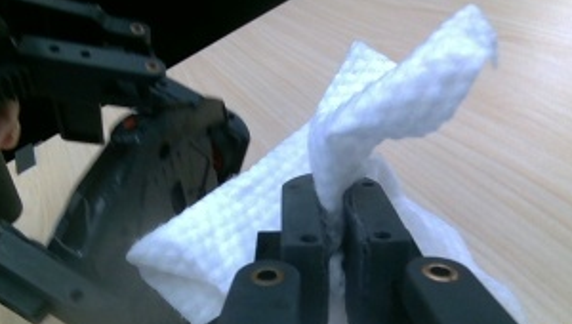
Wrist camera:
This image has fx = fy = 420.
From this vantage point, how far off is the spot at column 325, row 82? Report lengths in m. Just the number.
0.384
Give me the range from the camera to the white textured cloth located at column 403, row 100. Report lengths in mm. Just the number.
86
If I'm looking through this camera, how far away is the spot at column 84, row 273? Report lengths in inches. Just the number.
4.0
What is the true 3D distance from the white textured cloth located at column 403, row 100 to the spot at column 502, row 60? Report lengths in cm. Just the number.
30.3
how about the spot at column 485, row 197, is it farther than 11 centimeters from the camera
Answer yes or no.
yes
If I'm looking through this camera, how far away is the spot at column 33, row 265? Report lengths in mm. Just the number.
101
